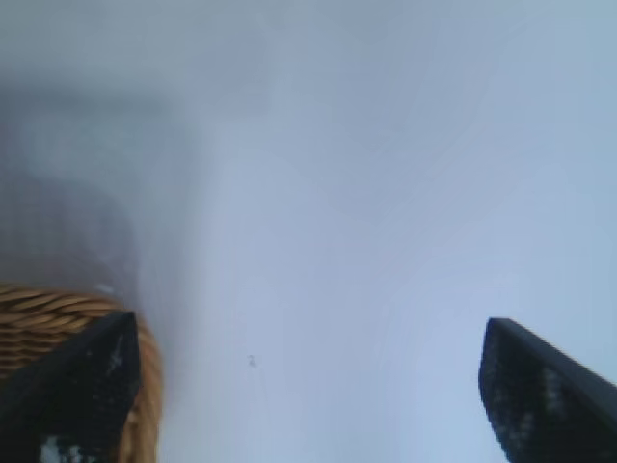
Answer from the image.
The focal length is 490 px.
I need the actual distance from the point at (144,137) to the point at (250,122), not the on-screen one. Report lengths in centimeters.
5.9

Compute the depth of the point at (250,122) in camera coordinates. Report lengths in centimeters.
27.9

What's the distance to the point at (373,387) from the camera position? Report lengths in centimeters.
30.2

distance from the point at (431,53) to the point at (347,332)? Report lengths in centimeters.
16.7

depth from camera for the point at (431,53)
Report lengths in centimeters.
28.1

what depth is the point at (14,254) at
Report lengths in centimeters.
28.0

